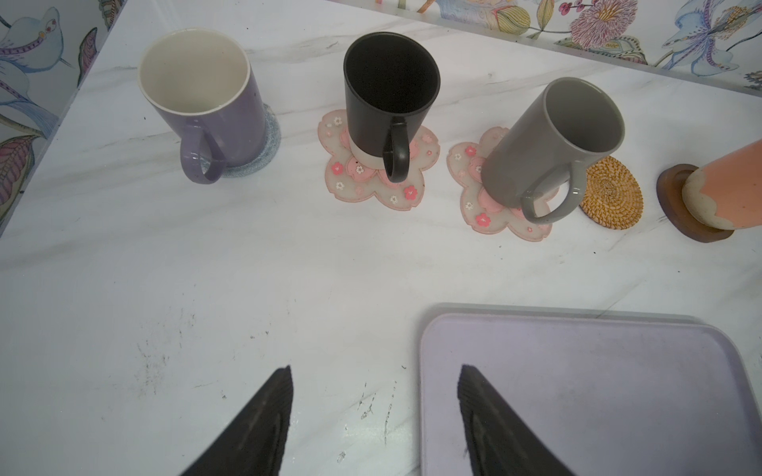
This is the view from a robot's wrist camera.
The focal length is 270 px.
Query: Whether the grey-blue knitted coaster at (266, 156) is to the gripper's right. Yes or no?
Result: no
Query: How far off is the black cup at (390, 66) from the hand's fingertips? Tell me briefly.
Result: The gap is 273 millimeters.
Query: what's the in-plane offset to the lavender cup at (189, 81) from the tool tip's line
Tell me briefly.
Result: 183 millimeters to the left and 93 millimeters up.
Query: To center the gripper on the grey mug at (575, 131), go left or right? Tell me briefly.
Result: The answer is right.
Query: To center the gripper's aim on the grey mug at (575, 131), which vertical direction in the camera picture? Tell me briefly.
Result: Up, as the camera sees it.
Query: Fingertips to the pink flower coaster at (355, 182): how far? Tell me briefly.
Result: Estimated at 243 millimeters.
Query: Seen from my wrist camera, is the grey-blue knitted coaster at (266, 156) above or below my line, and how far? Tell me briefly.
Result: Go 23 millimeters up.
